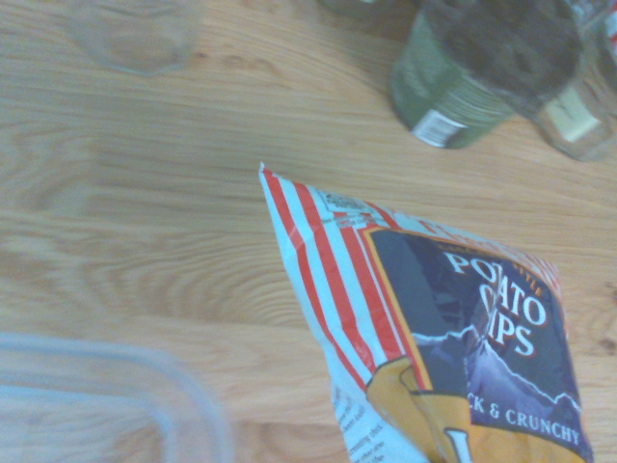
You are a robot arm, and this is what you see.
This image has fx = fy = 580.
[request] Please tell me the depth of the surface at (445, 111) as seen from the camera. Use centimeters. No need to be exact.
[reply] 33
[request] The surface at (116, 94): less than 20 centimeters from camera?
[reply] No
[request] Estimate how far from the lens the surface at (265, 413) is. Use centimeters. No need to be exact.
[reply] 29
[request] Say the depth of the surface at (98, 17). Use centimeters. No need to be exact.
[reply] 33
